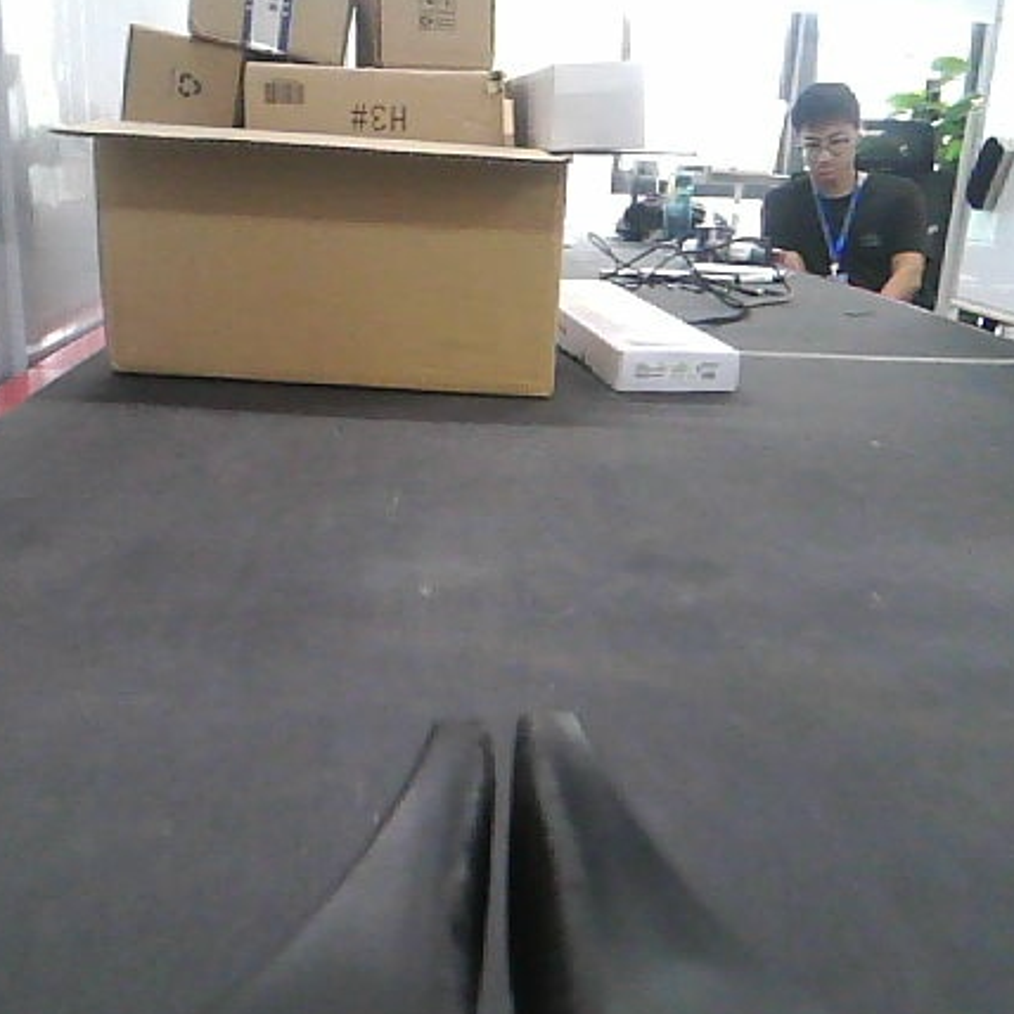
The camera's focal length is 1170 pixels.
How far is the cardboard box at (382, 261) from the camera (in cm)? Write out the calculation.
Real size ≈ 44.5 cm
Edge pixels: (100, 245), (557, 272)
Size in the image = sqrt((557 - 100)^2 + (272 - 245)^2) = 458 px
Depth = focal length * real size / size in the image = 1170 * 44.5 / 458 = 113.7 cm
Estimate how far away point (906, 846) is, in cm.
46.3
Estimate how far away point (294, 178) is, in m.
1.119
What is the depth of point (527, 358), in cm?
118.9
